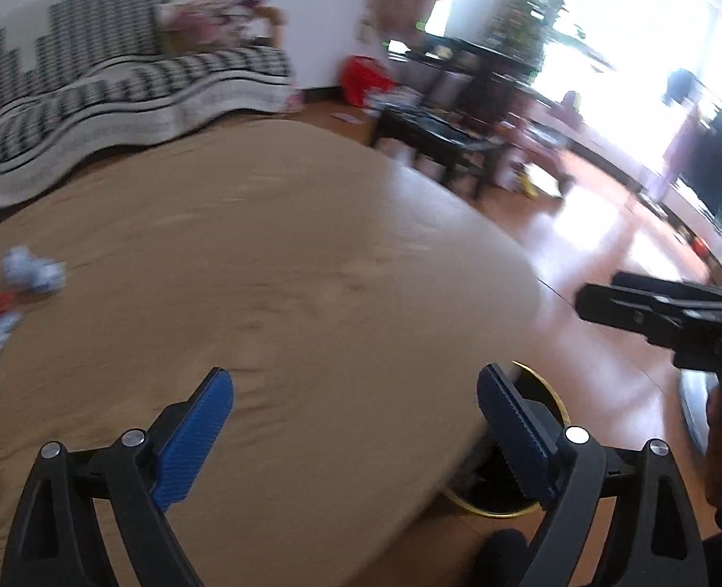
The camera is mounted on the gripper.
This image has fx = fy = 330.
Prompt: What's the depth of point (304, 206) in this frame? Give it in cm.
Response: About 33.0 cm

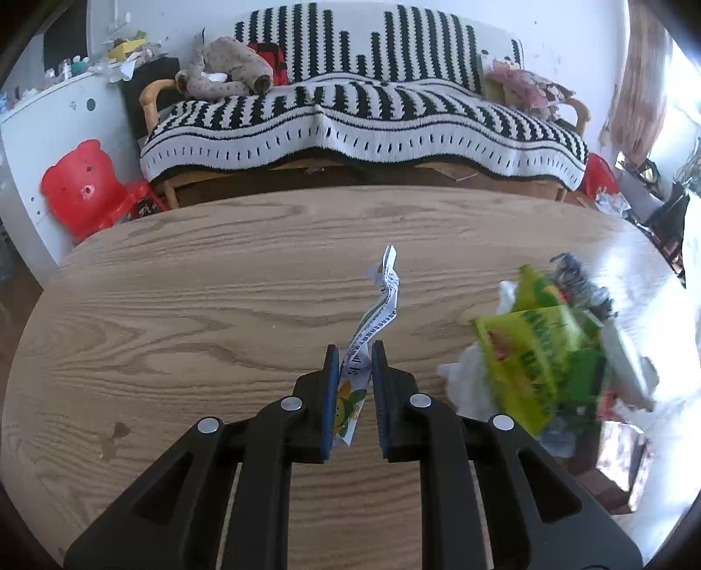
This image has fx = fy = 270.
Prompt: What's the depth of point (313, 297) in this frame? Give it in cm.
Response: About 20.6 cm

